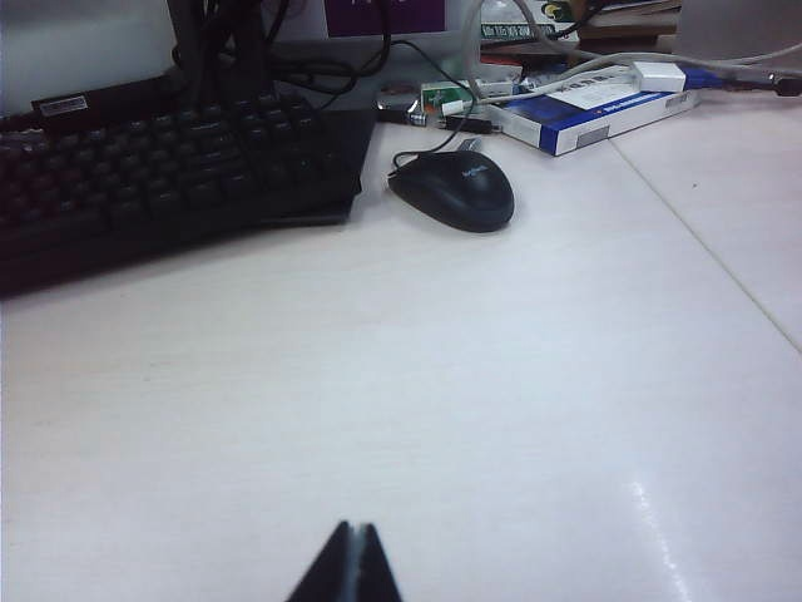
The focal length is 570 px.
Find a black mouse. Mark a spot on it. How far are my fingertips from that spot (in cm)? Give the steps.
Where the fingertips would meet: at (356, 530), depth ≈ 9.5 cm
Black mouse: at (458, 191), depth ≈ 39.1 cm
Ahead = object depth - fingertip depth = 39.1 - 9.5 = 29.6 cm
Right of the fingertips ≈ 4.1 cm
Down from the fingertips ≈ -11.5 cm
Straight-line distance = √(ahead² + right² + down²) = √(29.6² + 4.1² + (-11.5)²) = 32.0 cm
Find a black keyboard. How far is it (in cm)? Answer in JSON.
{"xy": [152, 164], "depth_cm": 40.4}
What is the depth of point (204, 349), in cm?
31.6
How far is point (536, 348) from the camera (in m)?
0.302
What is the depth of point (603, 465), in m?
0.244
